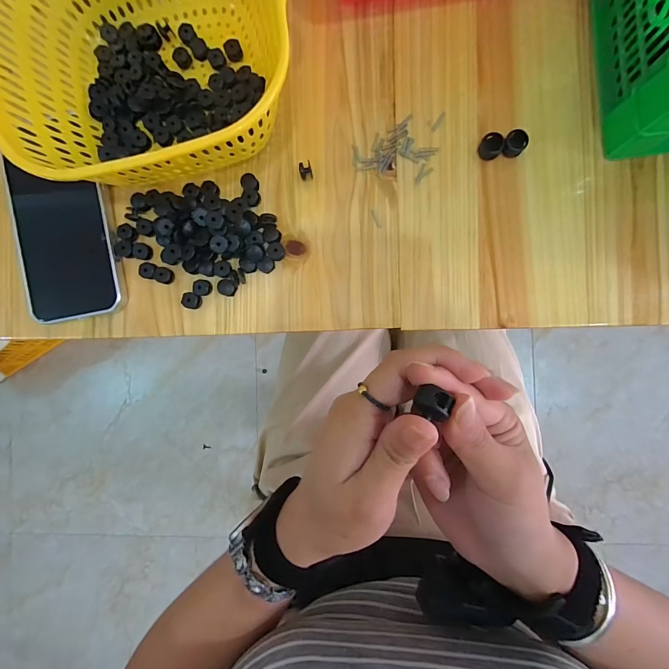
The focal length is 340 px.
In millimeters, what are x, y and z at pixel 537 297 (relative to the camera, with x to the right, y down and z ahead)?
(157, -28, 260)

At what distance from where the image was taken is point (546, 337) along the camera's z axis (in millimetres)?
978

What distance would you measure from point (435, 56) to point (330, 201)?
141mm

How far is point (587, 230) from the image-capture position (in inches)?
10.15

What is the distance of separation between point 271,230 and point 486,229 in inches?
6.69

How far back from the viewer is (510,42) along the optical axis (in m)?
0.26

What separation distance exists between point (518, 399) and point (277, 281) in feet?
1.04

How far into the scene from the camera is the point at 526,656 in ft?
0.62

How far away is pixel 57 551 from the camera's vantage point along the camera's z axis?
1080 mm

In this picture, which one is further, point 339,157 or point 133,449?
point 133,449

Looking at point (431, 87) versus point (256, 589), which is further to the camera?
point (431, 87)

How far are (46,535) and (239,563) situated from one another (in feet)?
4.37

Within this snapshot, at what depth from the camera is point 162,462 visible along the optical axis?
105.9 centimetres

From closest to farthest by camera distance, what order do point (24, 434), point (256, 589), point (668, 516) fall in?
1. point (256, 589)
2. point (668, 516)
3. point (24, 434)

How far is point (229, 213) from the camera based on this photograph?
26.1 cm

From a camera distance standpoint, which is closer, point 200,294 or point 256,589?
point 256,589

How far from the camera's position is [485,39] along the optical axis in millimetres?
264

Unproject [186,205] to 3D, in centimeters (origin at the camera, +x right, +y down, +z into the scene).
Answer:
(-11.7, -10.2, 26.6)

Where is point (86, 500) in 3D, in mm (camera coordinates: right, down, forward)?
(-798, 532, 1080)

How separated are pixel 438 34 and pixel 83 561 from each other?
5.106 ft

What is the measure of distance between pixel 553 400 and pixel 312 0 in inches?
41.82

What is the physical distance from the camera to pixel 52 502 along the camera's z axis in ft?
3.58

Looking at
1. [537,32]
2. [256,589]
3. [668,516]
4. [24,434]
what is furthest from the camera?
[24,434]
